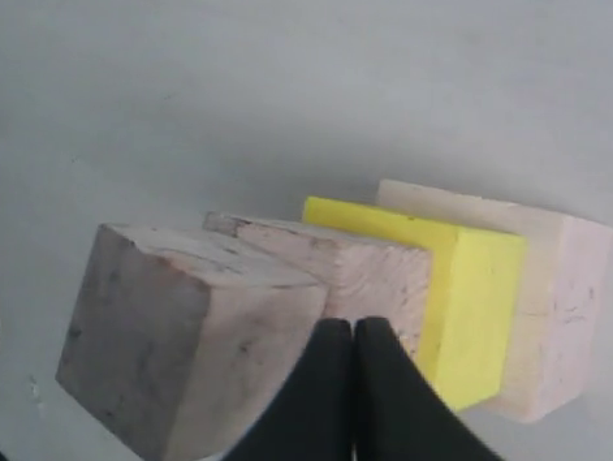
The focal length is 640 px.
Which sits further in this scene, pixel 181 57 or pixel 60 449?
pixel 60 449

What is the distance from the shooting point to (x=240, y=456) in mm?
75

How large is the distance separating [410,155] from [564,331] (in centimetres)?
14.0

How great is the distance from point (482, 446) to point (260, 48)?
15.37 inches

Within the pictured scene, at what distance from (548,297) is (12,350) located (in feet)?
1.69

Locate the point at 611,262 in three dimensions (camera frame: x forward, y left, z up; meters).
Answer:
(0.291, -0.140, -0.015)

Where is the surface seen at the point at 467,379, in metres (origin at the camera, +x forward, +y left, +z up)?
(0.215, -0.054, -0.049)

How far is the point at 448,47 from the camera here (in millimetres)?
346

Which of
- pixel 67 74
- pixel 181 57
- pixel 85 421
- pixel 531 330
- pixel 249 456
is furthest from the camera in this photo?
pixel 67 74

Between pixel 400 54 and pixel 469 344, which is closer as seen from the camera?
pixel 469 344

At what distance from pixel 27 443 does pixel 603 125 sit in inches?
20.63

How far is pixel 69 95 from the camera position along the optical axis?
22.58 inches

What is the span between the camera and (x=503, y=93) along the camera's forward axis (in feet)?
1.07

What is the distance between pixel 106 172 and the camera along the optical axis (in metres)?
0.54

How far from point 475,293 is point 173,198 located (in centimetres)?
31.8

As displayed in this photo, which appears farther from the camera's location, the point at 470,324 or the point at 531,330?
the point at 531,330

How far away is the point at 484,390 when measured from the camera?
22.9 cm

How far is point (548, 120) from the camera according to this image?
12.23 inches

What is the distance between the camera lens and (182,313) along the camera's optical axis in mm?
134

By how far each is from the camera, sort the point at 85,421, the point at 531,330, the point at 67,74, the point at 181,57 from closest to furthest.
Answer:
the point at 531,330 < the point at 181,57 < the point at 85,421 < the point at 67,74

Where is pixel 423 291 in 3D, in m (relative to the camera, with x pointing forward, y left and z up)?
(0.194, -0.036, -0.018)

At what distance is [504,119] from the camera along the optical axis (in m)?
0.33
